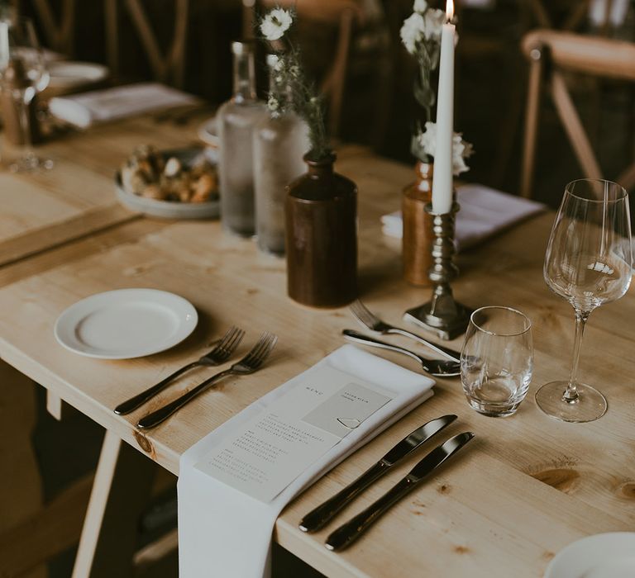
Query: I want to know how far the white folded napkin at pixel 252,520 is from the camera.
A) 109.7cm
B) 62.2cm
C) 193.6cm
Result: A
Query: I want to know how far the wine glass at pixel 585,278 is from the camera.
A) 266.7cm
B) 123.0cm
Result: B
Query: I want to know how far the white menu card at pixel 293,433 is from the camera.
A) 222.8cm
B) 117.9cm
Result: B
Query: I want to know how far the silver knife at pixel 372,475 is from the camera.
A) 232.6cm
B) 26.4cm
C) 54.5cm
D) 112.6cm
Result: D
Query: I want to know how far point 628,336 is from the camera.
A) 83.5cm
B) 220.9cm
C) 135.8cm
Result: C
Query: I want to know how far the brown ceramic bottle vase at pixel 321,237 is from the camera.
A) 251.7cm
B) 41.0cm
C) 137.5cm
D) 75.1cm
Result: C
